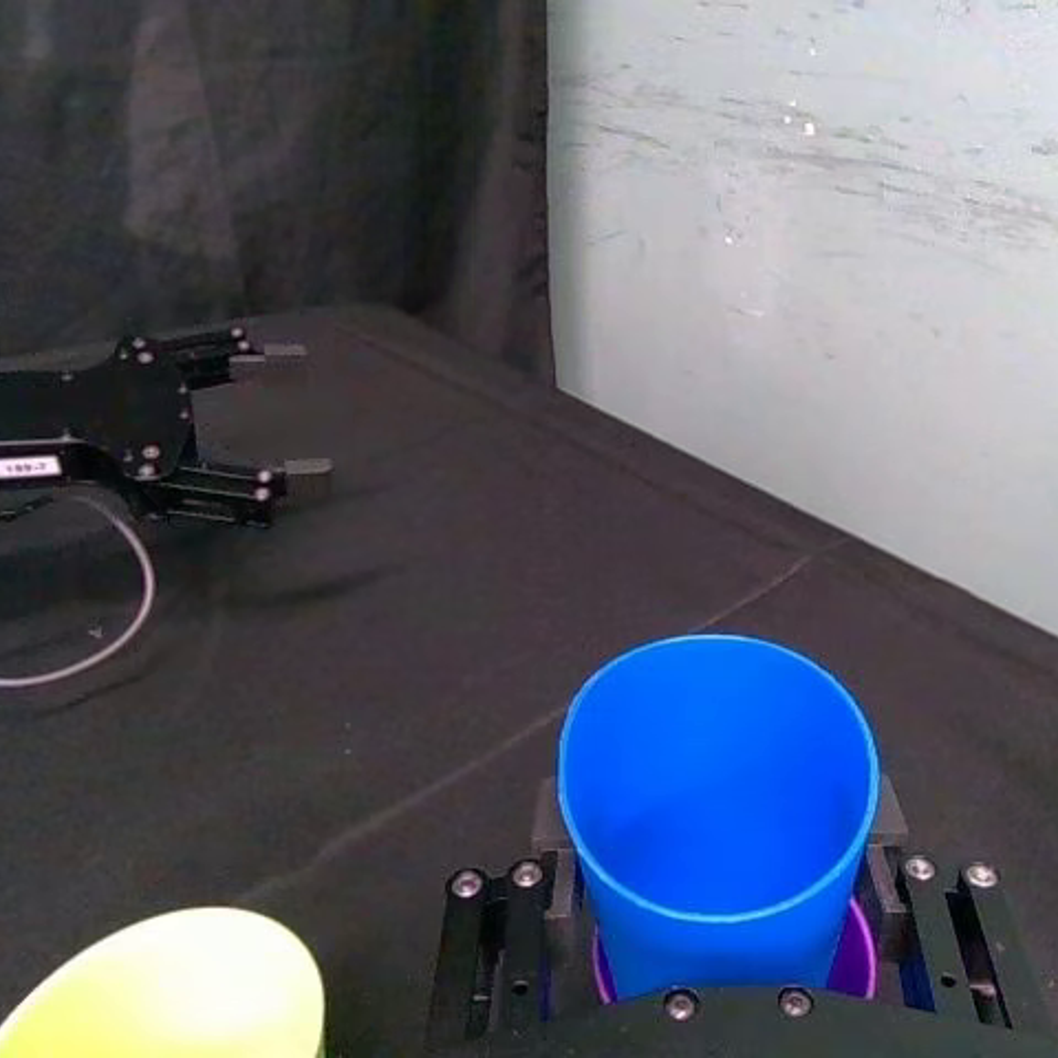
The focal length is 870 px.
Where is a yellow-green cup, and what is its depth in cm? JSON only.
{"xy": [199, 981], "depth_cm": 19.8}
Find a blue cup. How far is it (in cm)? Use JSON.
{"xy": [719, 761], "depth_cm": 18.9}
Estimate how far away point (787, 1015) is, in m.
0.115
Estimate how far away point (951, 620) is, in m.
0.446
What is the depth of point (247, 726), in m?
0.357
